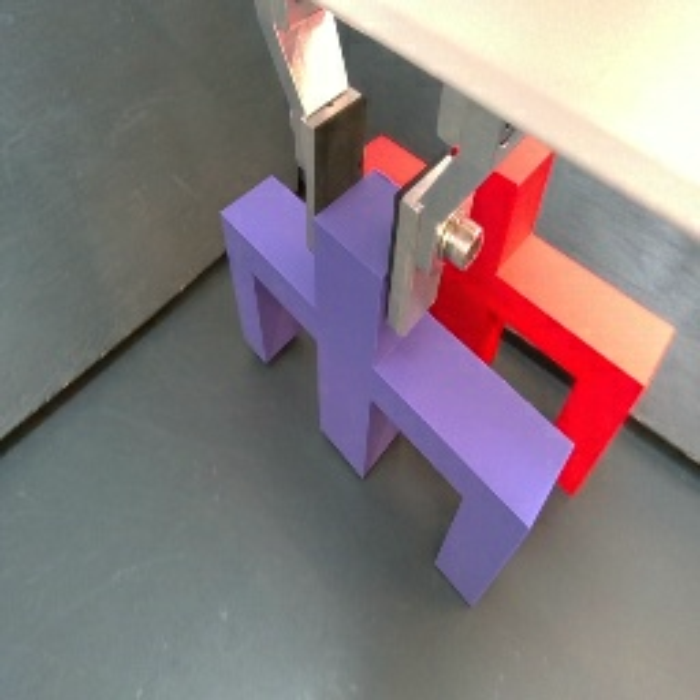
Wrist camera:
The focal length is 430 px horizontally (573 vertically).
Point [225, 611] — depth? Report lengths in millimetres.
180 millimetres
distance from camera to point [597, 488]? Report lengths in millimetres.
207 millimetres
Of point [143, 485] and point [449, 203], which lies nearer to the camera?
point [449, 203]
